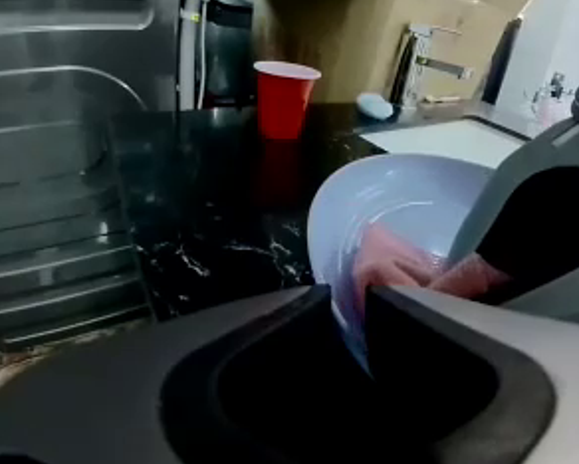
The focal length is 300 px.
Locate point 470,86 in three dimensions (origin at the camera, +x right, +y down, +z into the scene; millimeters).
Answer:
(535, -412, 706)

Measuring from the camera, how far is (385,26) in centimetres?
42.9

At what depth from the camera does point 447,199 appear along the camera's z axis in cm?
24.8

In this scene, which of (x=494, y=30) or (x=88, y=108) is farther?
(x=494, y=30)

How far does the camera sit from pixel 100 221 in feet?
1.709

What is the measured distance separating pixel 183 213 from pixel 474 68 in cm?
84.2

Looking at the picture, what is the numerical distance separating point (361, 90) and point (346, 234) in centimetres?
44.8

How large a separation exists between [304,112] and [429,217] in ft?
0.600

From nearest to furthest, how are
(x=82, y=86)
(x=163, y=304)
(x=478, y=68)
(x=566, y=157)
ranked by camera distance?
1. (x=566, y=157)
2. (x=163, y=304)
3. (x=82, y=86)
4. (x=478, y=68)

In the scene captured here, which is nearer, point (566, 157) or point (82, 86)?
point (566, 157)

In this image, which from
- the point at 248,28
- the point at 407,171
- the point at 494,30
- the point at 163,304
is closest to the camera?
the point at 163,304

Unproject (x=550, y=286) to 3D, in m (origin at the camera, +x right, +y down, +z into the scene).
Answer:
(0.095, 0.027, 0.091)

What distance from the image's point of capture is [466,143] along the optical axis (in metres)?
0.444

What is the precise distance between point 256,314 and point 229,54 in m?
1.444

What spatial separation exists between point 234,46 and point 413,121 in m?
1.099

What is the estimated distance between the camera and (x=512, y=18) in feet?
1.854

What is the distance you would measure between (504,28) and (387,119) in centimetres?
57.9

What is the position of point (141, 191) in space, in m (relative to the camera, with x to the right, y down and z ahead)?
(-0.111, -0.026, 0.222)

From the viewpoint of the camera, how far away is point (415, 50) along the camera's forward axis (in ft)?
1.463

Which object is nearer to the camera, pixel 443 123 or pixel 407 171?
pixel 407 171

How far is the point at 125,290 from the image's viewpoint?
64.7cm

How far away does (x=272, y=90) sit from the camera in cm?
28.9

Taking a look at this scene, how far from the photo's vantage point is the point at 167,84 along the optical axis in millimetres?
440
